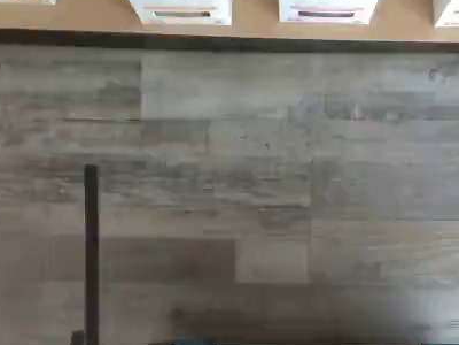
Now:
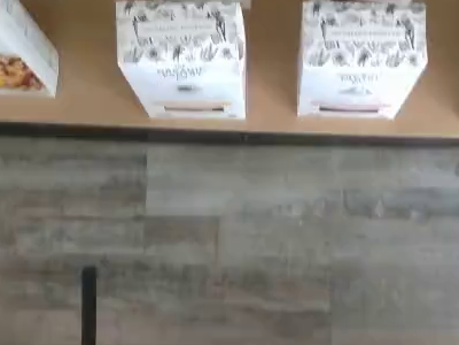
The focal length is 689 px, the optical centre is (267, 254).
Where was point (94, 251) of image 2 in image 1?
[95, 150]
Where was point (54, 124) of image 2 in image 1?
[55, 30]
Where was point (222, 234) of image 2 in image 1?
[211, 134]
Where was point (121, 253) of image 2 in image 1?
[119, 152]
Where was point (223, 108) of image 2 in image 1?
[209, 13]
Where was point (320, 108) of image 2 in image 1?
[300, 13]
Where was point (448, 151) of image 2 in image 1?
[422, 56]
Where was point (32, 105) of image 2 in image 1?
[34, 12]
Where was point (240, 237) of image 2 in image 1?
[228, 138]
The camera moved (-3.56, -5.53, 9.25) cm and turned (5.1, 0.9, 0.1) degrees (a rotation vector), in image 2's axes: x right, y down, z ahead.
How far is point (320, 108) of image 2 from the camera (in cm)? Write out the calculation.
Same point in image 1: (300, 13)
Lens distortion: small
With the camera's turn undone = (300, 13) rotated by (-5.1, -0.9, -0.1) degrees = (288, 80)
Shift in x = 288 - 320 = -32 px
Pixels from centre = 288 - 267 = 21 px
Depth = (focal length * move right - pixels from centre * move ahead) / shift = (689 * (-3.56) - 21 * 9.25) / (-32) = (-2452.84 - 194.25) / (-32) = -2647.09 / (-32) = 82.7 cm
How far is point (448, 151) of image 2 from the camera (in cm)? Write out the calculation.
Same point in image 1: (422, 56)
Lens distortion: small
With the camera's turn undone = (422, 56) rotated by (-5.1, -0.9, -0.1) degrees = (407, 121)
Shift in x = 407 - 448 = -41 px
Pixels from centre = 407 - 267 = 140 px
Depth = (focal length * move right - pixels from centre * move ahead) / shift = (689 * (-3.56) - 140 * 9.25) / (-41) = (-2452.84 - 1295) / (-41) = -3747.84 / (-41) = 91.4 cm
